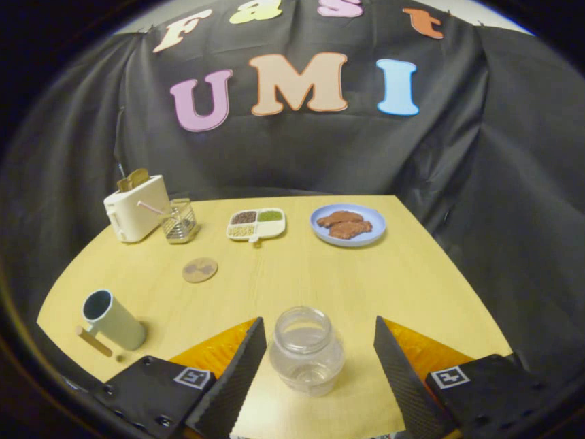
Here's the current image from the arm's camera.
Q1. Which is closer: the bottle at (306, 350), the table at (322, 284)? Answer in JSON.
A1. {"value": "bottle"}

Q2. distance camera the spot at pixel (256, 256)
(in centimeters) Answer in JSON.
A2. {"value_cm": 48.2}

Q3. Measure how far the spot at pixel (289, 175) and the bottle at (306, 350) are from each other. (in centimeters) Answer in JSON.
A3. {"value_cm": 82.5}

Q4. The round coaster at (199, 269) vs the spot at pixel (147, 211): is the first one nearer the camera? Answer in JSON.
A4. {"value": true}

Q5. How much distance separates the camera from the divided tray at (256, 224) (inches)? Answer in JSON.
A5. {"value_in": 23.7}

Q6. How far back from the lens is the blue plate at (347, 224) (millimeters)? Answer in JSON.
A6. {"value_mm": 555}

